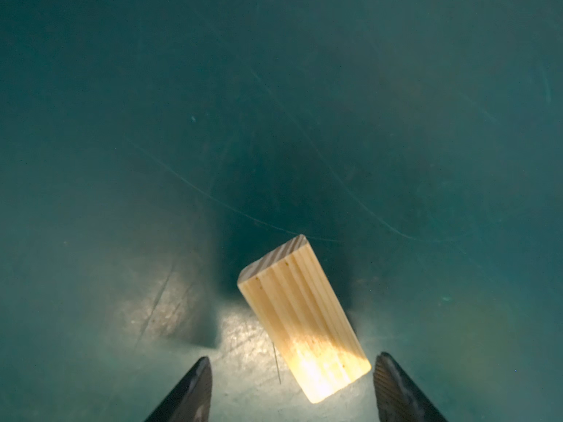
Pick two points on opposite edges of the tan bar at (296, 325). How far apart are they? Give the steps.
Real span ≈ 2.8 cm
Edge pixels: (272, 341), (338, 301)
Span in pixels = sqrt((338 - 272)^2 + (341 - 301)^2) = 77 px
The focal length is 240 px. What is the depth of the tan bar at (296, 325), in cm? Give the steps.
Distance from the camera = focal length * real span / span in pixels = 240 * 2.8 / 77 = 8.7 cm
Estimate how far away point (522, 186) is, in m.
0.106
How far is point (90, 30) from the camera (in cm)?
7.6
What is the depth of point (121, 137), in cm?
8.4
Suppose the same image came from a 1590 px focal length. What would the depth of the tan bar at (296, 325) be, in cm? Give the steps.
Distance from the camera = focal length * real span / span in pixels = 1590 * 2.8 / 77 = 57.8 cm
